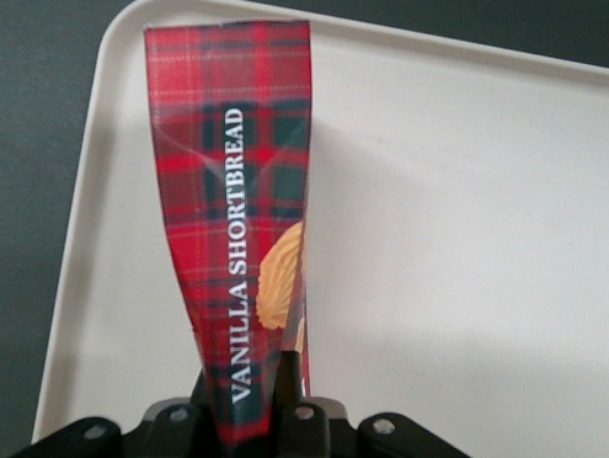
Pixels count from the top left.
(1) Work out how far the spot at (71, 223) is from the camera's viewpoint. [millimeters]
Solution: ~204 millimeters
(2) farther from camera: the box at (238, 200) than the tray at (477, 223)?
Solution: no
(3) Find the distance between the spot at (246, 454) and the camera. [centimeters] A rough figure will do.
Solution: ~11 centimeters
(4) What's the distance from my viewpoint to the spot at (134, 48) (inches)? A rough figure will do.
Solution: ~8 inches
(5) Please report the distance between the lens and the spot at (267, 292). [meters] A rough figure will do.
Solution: ~0.11 meters
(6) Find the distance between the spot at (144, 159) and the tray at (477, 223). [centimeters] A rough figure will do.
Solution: ~16 centimeters
